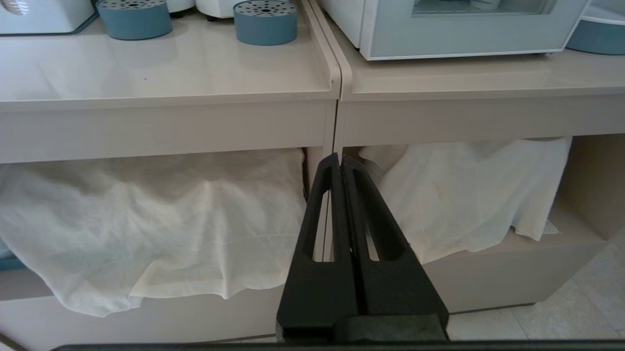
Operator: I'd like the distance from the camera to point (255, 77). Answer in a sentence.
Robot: The depth of point (255, 77) is 48.0 centimeters.
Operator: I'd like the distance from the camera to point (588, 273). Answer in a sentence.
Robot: The depth of point (588, 273) is 125.4 centimeters.
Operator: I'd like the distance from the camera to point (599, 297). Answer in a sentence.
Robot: The depth of point (599, 297) is 119.1 centimeters.
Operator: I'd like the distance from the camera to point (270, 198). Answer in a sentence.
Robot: The depth of point (270, 198) is 75.1 centimeters.
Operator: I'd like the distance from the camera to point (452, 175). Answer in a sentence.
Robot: The depth of point (452, 175) is 75.3 centimeters.
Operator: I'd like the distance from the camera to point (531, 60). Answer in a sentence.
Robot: The depth of point (531, 60) is 57.8 centimeters.
